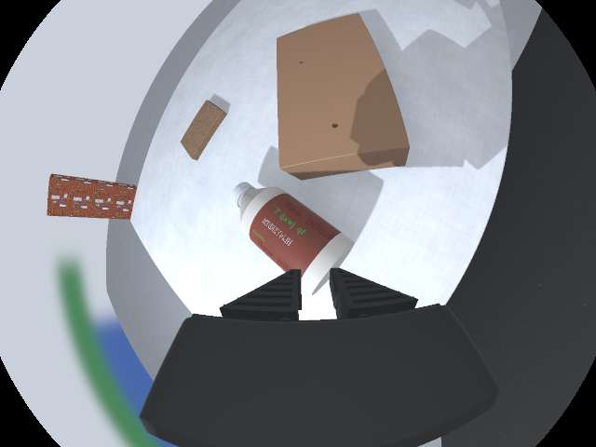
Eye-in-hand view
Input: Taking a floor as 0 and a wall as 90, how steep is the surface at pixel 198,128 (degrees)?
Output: 0
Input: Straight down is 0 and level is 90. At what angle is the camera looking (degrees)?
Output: 25
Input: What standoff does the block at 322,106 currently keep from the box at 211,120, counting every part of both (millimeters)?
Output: 129
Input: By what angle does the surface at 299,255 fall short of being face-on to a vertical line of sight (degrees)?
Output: 1
